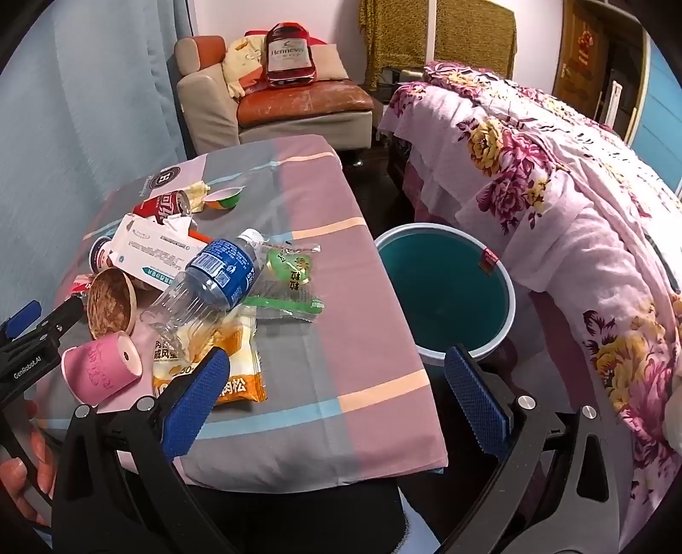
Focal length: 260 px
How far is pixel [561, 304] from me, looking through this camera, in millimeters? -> Around 280 mm.
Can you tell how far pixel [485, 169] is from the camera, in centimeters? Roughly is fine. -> The camera is 42 cm from pixel [485, 169].
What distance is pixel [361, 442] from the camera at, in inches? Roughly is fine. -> Pixel [361, 442] sits about 7 in away.
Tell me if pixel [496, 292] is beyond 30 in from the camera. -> no
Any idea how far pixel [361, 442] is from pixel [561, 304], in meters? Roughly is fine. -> It's about 0.34 m.
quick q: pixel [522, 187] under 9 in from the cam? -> no
